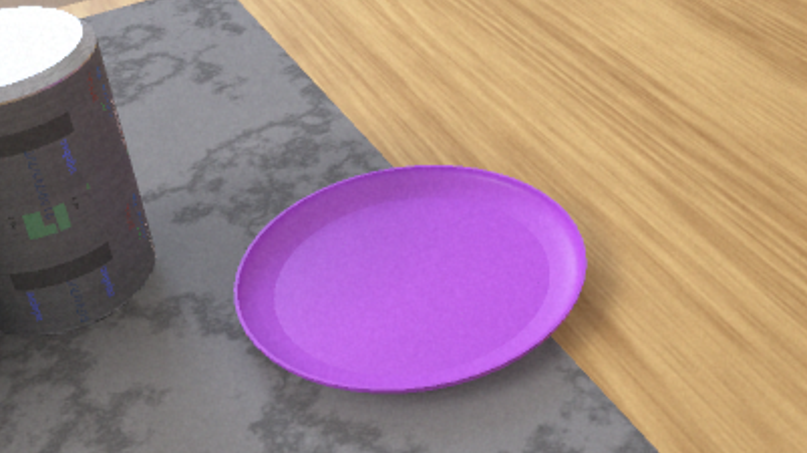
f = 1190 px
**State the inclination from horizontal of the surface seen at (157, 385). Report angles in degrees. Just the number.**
0

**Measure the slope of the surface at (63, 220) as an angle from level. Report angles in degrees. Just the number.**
90

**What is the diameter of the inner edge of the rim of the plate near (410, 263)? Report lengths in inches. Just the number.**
5.4

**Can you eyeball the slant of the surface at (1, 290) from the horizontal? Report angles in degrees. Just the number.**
90

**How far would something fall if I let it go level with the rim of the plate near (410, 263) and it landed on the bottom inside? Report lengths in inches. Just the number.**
0.3

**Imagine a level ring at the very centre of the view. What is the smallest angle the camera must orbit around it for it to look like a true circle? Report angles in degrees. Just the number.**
54

